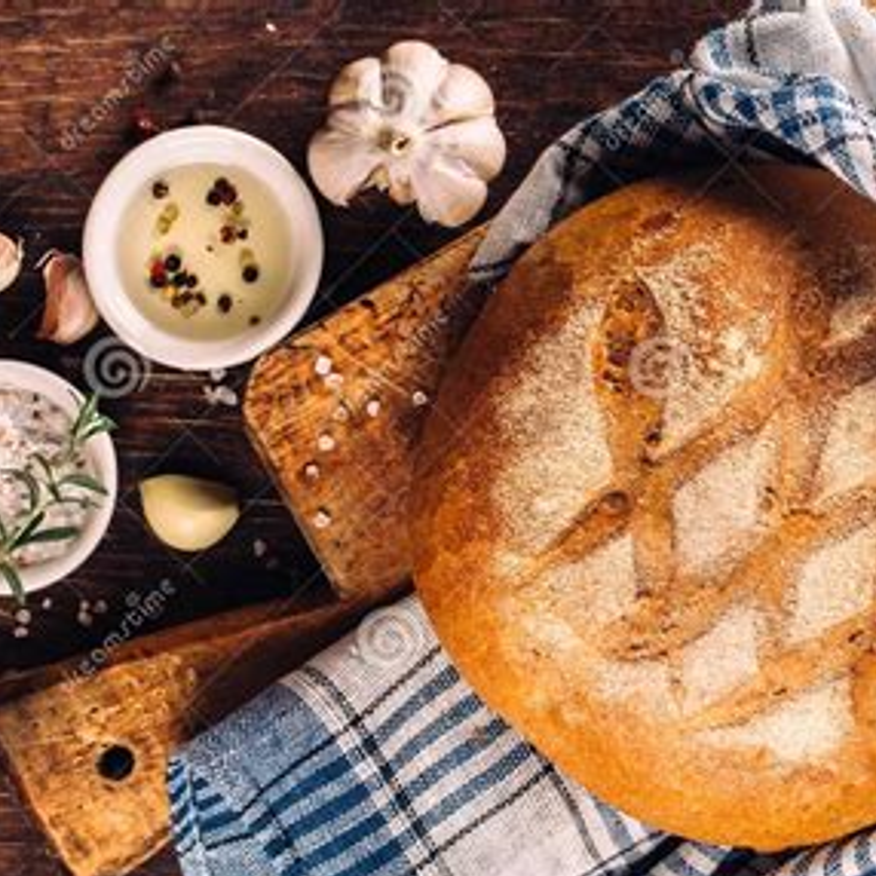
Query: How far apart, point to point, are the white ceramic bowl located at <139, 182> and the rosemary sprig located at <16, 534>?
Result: Approximately 5.1 in.
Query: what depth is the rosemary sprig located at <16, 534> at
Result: Approximately 37.5 in.
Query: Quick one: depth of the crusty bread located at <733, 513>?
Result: Approximately 33.1 in.
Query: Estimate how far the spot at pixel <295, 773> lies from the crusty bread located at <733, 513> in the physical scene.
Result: Approximately 7.8 in.
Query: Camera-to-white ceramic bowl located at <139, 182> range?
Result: Approximately 37.8 in.
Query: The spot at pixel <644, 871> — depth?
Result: Approximately 37.5 in.
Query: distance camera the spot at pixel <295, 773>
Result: Approximately 37.4 in.
